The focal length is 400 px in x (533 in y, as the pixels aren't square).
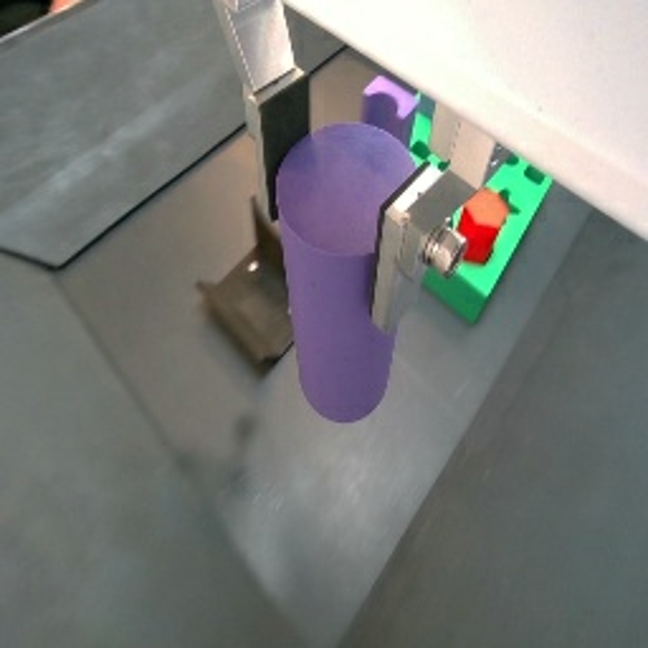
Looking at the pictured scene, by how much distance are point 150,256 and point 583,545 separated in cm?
54.5

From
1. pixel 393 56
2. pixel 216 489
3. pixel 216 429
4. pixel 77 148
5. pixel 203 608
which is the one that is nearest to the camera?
pixel 393 56

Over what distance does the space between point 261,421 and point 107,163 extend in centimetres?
36.9

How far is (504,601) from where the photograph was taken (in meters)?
0.301

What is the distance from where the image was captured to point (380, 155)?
0.138m

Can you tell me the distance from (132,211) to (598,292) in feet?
2.084

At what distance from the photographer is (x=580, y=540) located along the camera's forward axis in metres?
0.297

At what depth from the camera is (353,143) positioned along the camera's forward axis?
0.141m

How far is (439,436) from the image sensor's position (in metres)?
0.455

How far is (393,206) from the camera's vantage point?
4.12 inches

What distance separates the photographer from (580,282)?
0.503 m

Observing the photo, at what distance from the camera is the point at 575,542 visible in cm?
29.9

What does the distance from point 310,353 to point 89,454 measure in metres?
0.305

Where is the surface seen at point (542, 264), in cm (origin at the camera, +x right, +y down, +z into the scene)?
(32.5, -6.4, 56.3)

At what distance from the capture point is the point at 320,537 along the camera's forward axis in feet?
1.338

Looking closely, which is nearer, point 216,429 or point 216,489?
point 216,489

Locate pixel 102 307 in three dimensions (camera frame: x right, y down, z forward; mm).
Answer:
(-284, -16, 520)

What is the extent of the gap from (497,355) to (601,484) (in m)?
0.195

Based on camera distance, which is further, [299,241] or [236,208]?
[236,208]

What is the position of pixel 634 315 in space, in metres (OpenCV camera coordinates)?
(0.335, -0.007, 0.413)

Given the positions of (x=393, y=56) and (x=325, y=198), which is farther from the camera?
(x=325, y=198)

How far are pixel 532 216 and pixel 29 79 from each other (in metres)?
0.688

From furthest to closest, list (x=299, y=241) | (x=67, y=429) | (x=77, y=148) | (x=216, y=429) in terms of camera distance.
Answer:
(x=77, y=148), (x=216, y=429), (x=67, y=429), (x=299, y=241)
